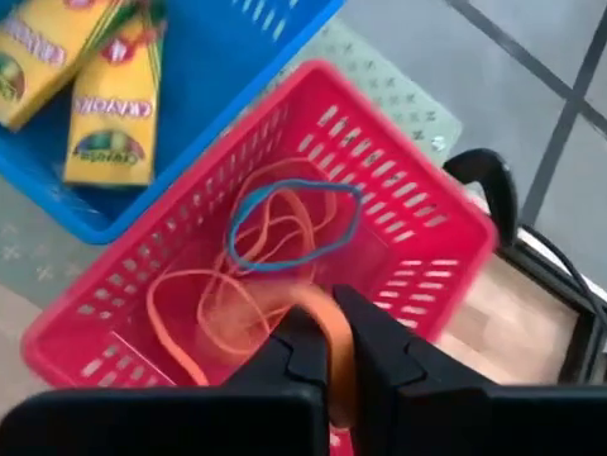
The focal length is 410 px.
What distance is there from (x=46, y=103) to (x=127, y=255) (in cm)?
9.8

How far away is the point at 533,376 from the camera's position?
0.413 meters

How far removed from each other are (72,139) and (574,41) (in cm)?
236.4

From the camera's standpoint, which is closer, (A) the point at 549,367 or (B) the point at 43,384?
(B) the point at 43,384

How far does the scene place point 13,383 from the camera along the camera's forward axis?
0.276 meters

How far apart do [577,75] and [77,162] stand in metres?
2.274

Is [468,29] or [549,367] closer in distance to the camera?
[549,367]

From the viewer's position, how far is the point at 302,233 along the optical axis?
20.1cm

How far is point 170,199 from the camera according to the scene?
5.59 inches

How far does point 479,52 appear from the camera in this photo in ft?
5.572

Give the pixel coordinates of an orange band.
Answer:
(328, 333)

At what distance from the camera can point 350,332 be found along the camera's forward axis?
0.262 feet

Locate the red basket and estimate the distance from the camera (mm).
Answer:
[264, 241], 192 mm

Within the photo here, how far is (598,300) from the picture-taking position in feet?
1.420

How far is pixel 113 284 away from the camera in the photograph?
14.6 centimetres

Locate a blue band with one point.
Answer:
(294,226)

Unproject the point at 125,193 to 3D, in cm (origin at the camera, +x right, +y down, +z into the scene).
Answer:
(-8.1, -1.6, 18.4)

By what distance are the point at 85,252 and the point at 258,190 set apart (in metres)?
0.083

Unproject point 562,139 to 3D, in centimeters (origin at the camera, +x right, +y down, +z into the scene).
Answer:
(111.8, -38.0, 176.5)

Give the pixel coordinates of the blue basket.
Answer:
[201,114]

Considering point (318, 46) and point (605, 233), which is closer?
point (318, 46)
